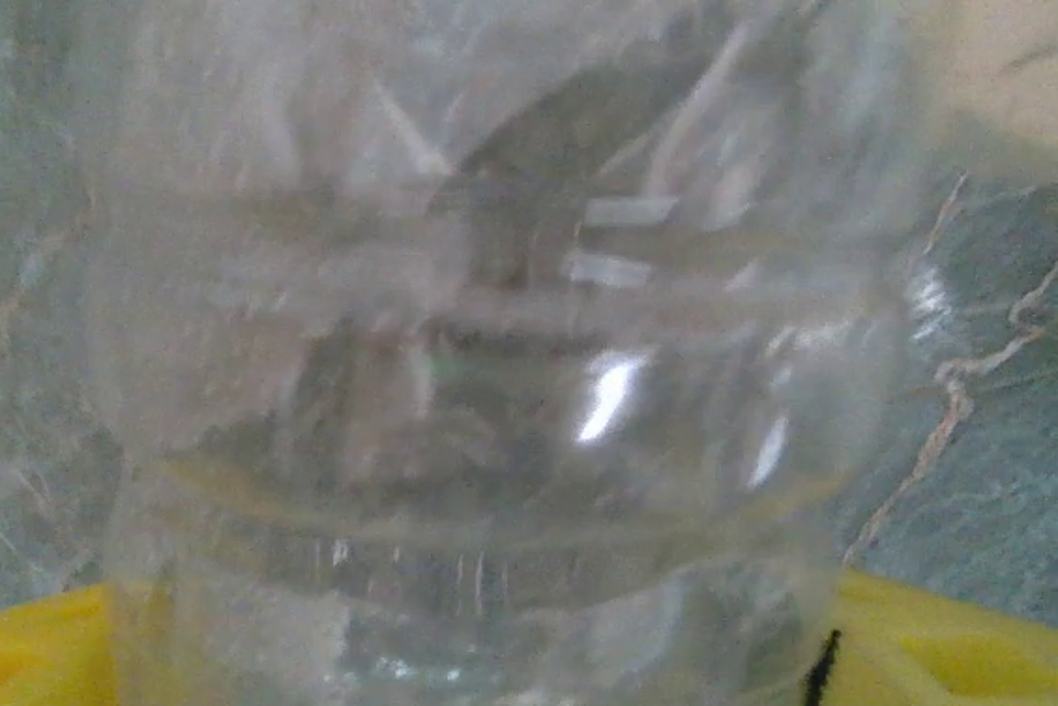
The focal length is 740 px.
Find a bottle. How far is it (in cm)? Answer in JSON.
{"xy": [506, 175], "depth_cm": 8.9}
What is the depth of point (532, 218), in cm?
9.1
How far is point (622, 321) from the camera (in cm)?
9.4
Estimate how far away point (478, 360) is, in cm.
9.1
